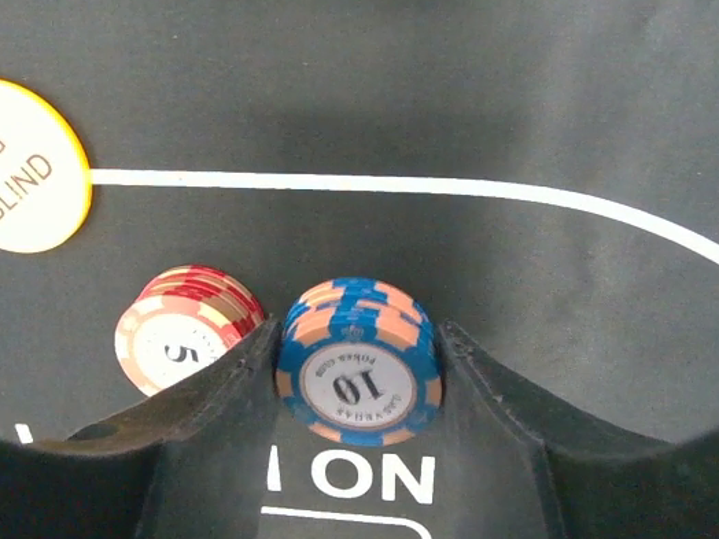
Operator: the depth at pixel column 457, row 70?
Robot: 127 millimeters.
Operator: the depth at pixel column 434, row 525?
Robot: 194 millimeters.
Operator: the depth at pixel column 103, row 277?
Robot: 163 millimeters.
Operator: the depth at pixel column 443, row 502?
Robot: 188 millimeters.
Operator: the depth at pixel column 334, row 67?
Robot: 130 millimeters.
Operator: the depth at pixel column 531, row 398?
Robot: 91 millimeters.
